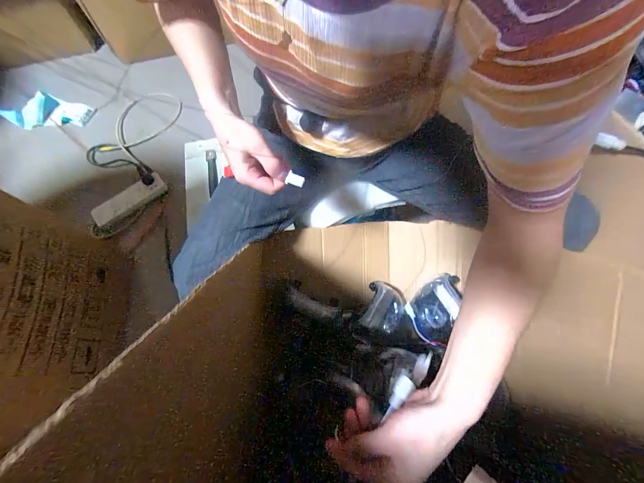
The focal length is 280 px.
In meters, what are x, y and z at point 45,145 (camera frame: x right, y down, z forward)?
(-1.004, -0.350, 1.000)

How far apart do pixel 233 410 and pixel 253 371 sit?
0.201 feet

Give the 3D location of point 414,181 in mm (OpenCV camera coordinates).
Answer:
(158, -103, 473)

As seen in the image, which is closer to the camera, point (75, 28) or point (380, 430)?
point (380, 430)

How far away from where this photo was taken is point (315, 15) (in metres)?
0.217

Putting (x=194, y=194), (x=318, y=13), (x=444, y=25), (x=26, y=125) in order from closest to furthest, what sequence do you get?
(x=444, y=25) → (x=318, y=13) → (x=194, y=194) → (x=26, y=125)

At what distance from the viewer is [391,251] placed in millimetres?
603

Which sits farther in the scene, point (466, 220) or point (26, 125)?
point (26, 125)

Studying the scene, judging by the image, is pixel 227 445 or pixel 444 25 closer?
pixel 444 25

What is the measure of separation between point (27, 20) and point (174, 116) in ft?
1.864

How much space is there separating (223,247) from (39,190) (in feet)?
3.095

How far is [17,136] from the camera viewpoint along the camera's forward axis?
962mm

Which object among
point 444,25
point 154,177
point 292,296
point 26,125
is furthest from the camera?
point 26,125

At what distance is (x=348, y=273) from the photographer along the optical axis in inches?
23.61

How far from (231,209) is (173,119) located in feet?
2.786

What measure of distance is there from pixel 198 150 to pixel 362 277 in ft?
1.897

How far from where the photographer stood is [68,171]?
1.018 m

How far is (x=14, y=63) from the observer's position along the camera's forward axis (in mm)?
974

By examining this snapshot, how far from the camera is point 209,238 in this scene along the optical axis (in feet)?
1.414

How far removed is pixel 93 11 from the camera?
1.007m

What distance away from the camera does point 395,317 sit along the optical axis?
570 mm

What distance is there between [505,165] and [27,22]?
157.5cm

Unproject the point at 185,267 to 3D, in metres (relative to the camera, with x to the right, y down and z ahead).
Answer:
(-0.207, 0.040, 0.417)
